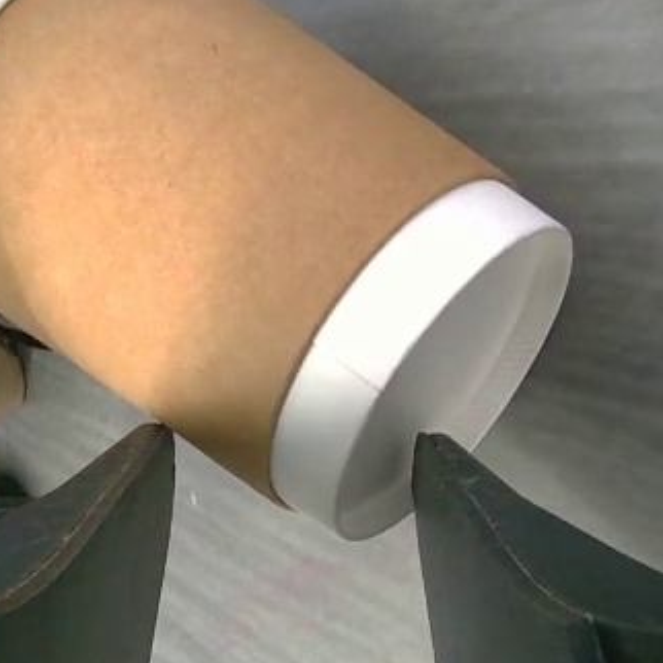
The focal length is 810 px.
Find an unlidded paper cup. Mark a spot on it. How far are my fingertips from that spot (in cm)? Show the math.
Where the fingertips would meet: at (290, 452), depth ≈ 14.9 cm
Unlidded paper cup: at (171, 192), depth ≈ 11.5 cm
Ahead = object depth − fingertip depth = 11.5 − 14.9 = -3.4 cm
Right of the fingertips ≈ -1.6 cm
Down from the fingertips ≈ -4.1 cm
Straight-line distance = √(ahead² + right² + down²) = √((-3.4)² + (-1.6)² + (-4.1)²) = 5.6 cm
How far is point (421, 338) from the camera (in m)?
0.104
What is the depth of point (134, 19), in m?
0.125
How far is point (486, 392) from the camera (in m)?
0.142
